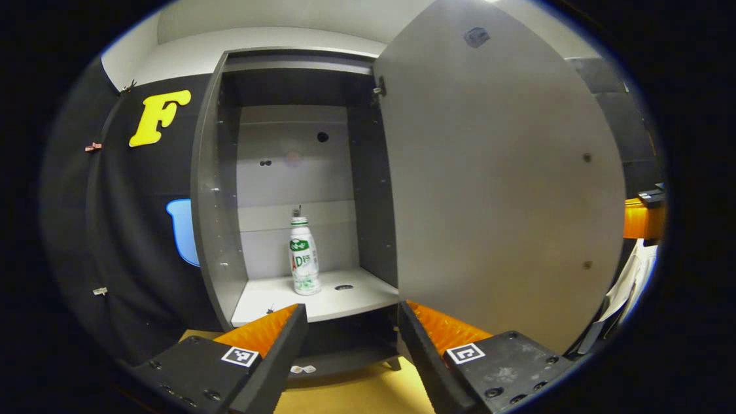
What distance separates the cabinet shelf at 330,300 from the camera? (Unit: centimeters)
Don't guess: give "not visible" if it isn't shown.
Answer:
39.8 centimeters or so.
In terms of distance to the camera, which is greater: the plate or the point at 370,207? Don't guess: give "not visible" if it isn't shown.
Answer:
not visible
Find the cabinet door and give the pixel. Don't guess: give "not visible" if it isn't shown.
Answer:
494,177
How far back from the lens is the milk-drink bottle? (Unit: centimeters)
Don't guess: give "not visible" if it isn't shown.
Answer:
Close to 44.6 centimeters.
